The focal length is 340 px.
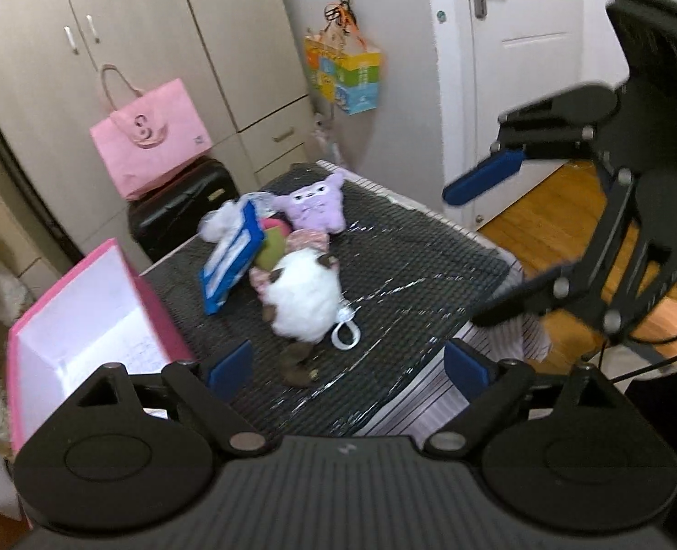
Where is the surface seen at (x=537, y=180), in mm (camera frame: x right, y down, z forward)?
(905, -422, 1323)

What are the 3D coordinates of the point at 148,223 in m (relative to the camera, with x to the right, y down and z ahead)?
(-0.544, -0.143, 0.860)

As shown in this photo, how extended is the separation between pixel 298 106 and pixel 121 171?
2.453ft

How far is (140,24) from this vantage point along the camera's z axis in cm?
68.5

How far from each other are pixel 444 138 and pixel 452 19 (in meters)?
0.35

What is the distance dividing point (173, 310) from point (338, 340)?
0.753 feet

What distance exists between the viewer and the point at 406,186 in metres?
1.18

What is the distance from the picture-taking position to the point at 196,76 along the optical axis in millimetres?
914

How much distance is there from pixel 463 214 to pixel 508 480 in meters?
1.20

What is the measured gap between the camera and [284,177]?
54.2 cm

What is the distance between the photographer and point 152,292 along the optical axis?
39.5cm

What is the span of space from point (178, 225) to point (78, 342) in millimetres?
613

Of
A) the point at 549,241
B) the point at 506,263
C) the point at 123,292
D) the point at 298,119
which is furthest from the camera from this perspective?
the point at 298,119

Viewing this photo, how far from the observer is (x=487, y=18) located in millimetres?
683

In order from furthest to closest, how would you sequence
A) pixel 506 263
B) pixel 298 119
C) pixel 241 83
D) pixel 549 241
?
pixel 298 119
pixel 549 241
pixel 241 83
pixel 506 263

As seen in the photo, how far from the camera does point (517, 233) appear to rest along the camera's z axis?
1212mm

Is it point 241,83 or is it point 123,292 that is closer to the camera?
point 123,292

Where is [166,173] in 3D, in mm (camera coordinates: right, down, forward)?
(-503, -291, 875)

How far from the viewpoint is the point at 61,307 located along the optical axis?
1.075 ft

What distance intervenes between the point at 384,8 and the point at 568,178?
1.23 meters

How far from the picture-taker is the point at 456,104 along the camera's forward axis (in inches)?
32.33

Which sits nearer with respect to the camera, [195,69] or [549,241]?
[195,69]

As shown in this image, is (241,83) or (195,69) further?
(241,83)
